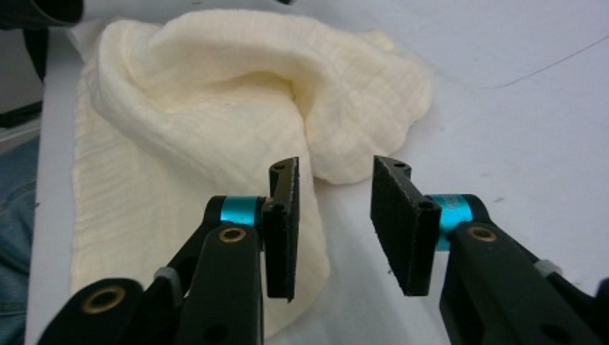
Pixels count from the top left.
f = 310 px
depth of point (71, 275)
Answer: Roughly 6.1 in.
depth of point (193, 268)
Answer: Roughly 2.8 in.
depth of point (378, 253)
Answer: Roughly 5.5 in.
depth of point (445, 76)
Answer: Roughly 7.7 in.
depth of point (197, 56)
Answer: Roughly 5.8 in.
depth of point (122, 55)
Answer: Roughly 6.0 in.
